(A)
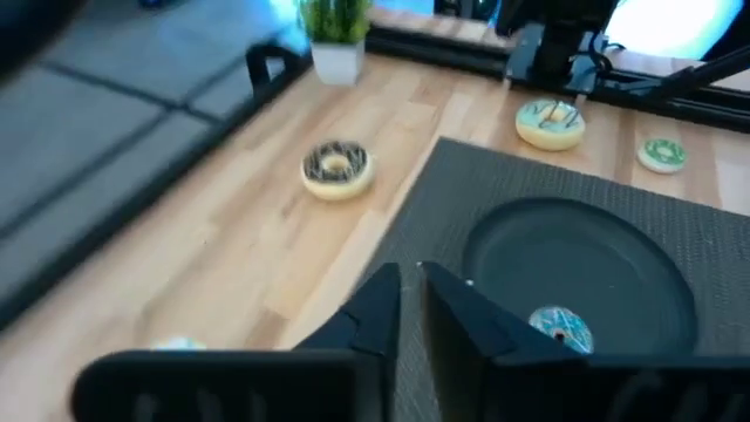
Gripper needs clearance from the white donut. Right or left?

left

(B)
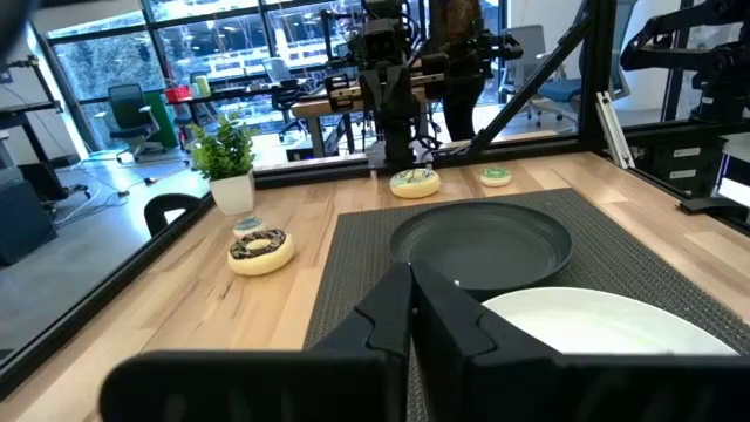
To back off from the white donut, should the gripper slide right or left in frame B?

right

